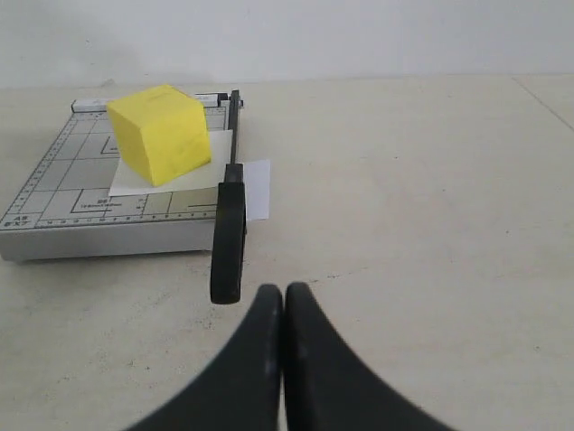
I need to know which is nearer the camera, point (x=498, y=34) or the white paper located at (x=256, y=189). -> That would be the white paper located at (x=256, y=189).
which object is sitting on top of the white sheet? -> The yellow cube is sitting on top of the white sheet.
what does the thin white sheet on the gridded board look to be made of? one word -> Paper
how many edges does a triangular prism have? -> Nine edges
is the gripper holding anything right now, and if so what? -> Nothing, it's empty
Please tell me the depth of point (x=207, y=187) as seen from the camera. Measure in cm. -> It's about 38.3 centimeters away.
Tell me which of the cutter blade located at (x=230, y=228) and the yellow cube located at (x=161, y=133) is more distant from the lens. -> The yellow cube, by depth.
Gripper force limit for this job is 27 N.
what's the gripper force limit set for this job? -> The gripper force limit is 27 N.
